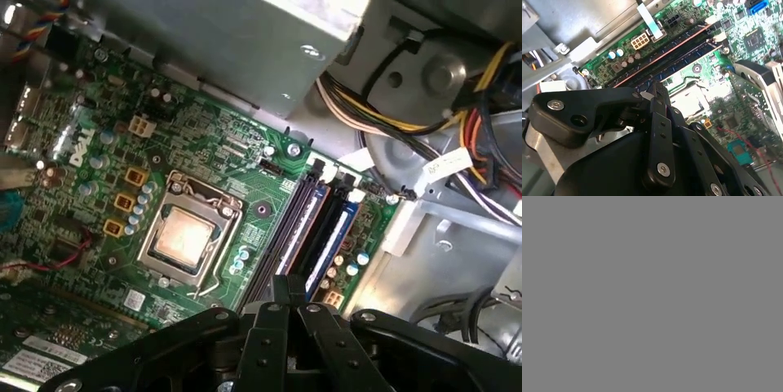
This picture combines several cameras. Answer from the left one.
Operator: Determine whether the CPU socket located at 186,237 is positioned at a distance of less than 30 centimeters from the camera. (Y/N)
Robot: Y.
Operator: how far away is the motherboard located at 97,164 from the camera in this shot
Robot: 19.7 centimeters.
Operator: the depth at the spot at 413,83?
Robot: 21.1 centimeters.
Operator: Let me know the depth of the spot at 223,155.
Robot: 20.6 centimeters.
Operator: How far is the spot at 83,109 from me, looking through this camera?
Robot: 20.1 centimeters.
